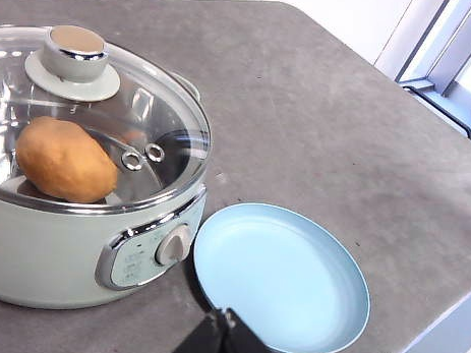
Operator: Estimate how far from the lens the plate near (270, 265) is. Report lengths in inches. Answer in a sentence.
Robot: The camera is 20.2 inches from the plate near (270, 265).
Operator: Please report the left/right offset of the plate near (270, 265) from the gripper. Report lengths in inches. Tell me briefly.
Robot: Just about 2.1 inches to the right.
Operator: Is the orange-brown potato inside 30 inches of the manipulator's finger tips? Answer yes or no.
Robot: Yes
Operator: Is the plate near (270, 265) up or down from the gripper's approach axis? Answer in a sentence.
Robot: In the end effector's frame, pointing straight at the plate near (270, 265) requires the gripper to move down.
